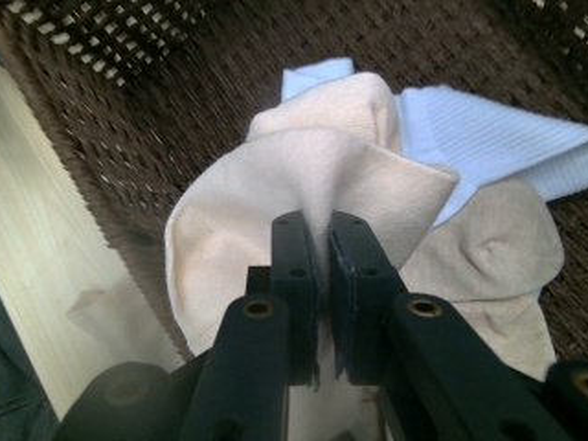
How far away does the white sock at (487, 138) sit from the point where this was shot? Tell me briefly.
8.8 in from the camera.
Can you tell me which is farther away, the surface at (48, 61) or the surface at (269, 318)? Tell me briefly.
the surface at (48, 61)
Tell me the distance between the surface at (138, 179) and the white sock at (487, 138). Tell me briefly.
About 7.6 in.
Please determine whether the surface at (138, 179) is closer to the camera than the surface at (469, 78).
yes
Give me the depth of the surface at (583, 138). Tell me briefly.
Approximately 8.3 in.
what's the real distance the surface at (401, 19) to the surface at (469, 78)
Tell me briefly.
Close to 2.4 in.
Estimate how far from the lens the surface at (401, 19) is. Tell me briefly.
The depth is 10.6 in.
